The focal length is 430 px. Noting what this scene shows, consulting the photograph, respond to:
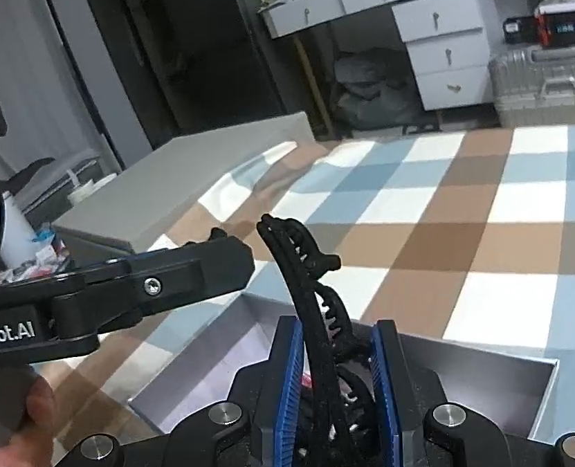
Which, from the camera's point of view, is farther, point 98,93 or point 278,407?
point 98,93

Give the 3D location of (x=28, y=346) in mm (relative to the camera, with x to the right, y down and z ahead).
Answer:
(-69, 29, 94)

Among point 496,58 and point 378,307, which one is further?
point 496,58

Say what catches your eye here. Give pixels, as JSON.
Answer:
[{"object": "box", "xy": [542, 395]}]

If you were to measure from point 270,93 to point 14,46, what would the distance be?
91.70 inches

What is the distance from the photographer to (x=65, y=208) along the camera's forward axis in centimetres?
159.4

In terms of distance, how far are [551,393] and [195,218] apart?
0.458 meters

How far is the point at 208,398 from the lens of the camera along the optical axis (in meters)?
0.241

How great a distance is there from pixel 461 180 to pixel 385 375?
347 millimetres

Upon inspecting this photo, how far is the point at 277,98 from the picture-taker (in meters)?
2.011

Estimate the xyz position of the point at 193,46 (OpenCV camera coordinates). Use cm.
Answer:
(-52.7, -99.3, 210.6)

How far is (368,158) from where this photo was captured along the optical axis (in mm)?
530

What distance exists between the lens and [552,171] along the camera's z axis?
0.341 metres

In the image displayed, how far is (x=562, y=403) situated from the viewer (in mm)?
169

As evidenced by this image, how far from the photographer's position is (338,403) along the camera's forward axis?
0.110 meters

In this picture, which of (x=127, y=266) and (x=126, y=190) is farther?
(x=126, y=190)

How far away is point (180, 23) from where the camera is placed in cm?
205.5

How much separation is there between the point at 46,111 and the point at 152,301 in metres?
3.533
